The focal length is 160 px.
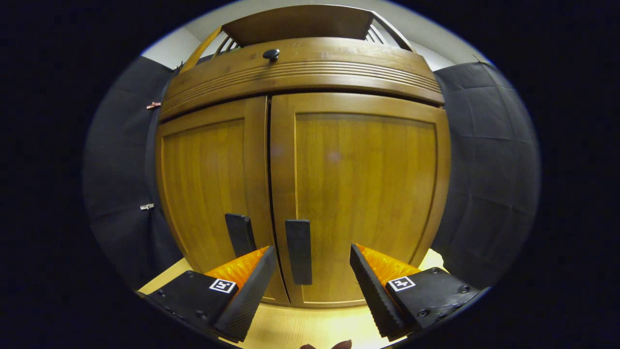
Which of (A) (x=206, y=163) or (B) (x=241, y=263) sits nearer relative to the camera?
(B) (x=241, y=263)

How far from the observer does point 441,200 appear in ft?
0.570

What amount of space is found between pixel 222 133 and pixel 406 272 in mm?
259

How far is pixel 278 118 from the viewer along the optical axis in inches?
6.84

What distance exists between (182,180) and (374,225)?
12.36 inches

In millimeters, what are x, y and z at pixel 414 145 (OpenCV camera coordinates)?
(136, -49, 168)

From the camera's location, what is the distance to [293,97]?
167 mm

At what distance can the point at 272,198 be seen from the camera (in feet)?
0.631

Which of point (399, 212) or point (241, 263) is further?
point (399, 212)

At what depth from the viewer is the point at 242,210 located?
199 mm

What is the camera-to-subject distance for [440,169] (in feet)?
0.546

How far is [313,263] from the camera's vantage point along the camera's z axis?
0.695ft

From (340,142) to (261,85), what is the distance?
139 millimetres

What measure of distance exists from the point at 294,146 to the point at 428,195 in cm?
20.3

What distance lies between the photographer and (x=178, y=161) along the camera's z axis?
0.634ft

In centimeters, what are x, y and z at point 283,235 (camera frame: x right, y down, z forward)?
(-3.9, 9.0, 19.9)

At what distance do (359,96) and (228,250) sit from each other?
0.336 meters

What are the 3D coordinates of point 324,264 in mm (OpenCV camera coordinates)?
(22, 155, 211)

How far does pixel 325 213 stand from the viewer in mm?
194

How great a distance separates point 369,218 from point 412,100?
0.204 m
